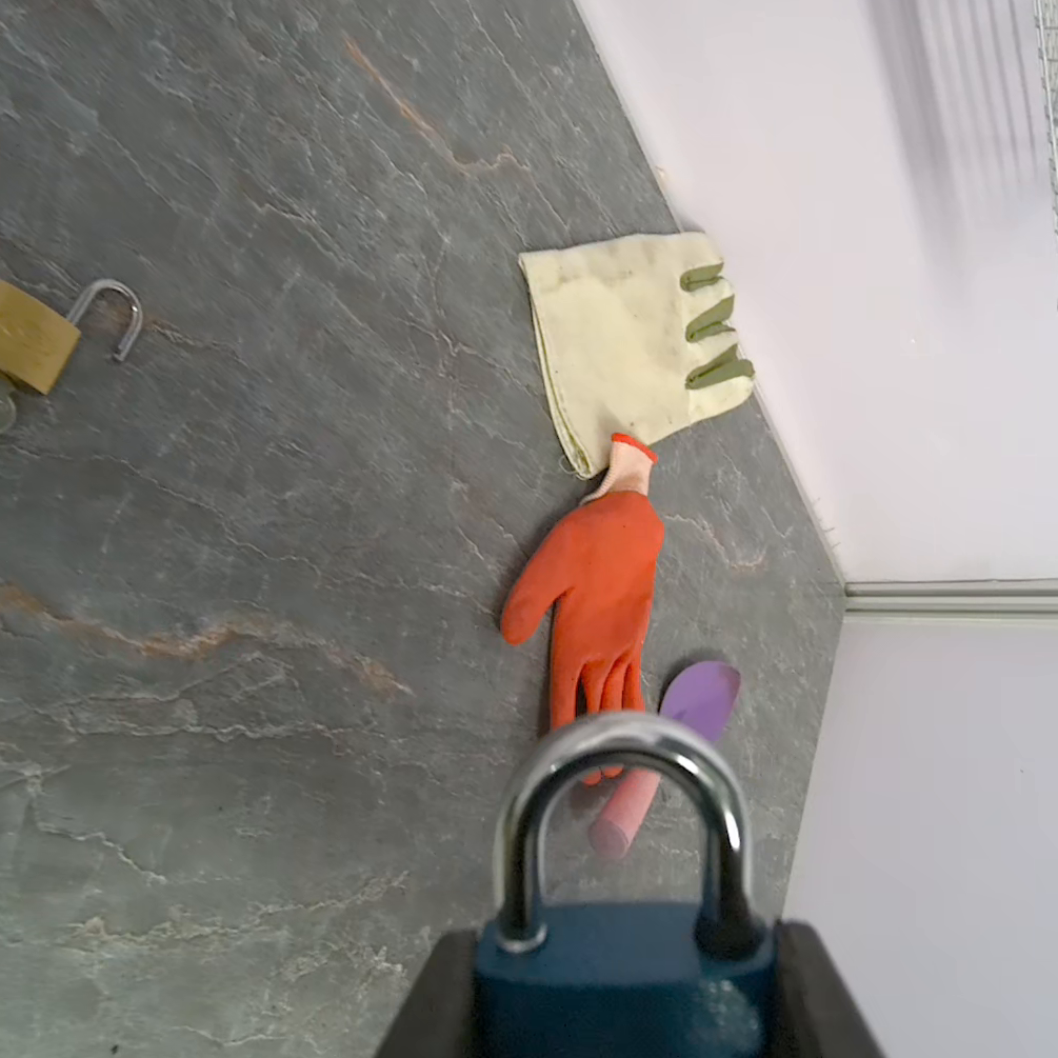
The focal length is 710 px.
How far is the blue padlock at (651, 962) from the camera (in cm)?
8.6
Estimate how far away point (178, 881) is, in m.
0.264
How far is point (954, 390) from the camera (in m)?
0.641
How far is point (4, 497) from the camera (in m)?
0.226
